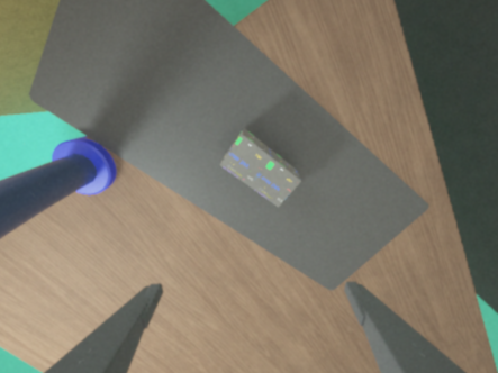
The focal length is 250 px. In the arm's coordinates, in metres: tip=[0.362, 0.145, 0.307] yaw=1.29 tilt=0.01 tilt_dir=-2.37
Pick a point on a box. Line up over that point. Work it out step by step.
Box: pixel (261, 169)
Spot straight below the gripper: (256, 171)
Gap right in the image ~ 0.007 m
Gap up in the image ~ 0.003 m
Image right, in the arm's axes = (cos(yaw), sin(yaw)) = (cos(1.29), sin(1.29)) = (0.277, 0.961)
Image up, in the arm's axes = (-sin(yaw), cos(yaw)) = (-0.961, 0.277)
Move = gap right * image right + gap up * image up = 0.007 * (0.277, 0.961) + 0.003 * (-0.961, 0.277) = (-0.001, 0.008) m
Goal = tip + move = (0.362, 0.145) + (-0.001, 0.008) = (0.361, 0.153) m
Distance to move = sqrt((-0.001)**2 + 0.008**2) = 0.008 m
Lined up before moving (within 0.02 m)? 0.008 < 0.02, so yes
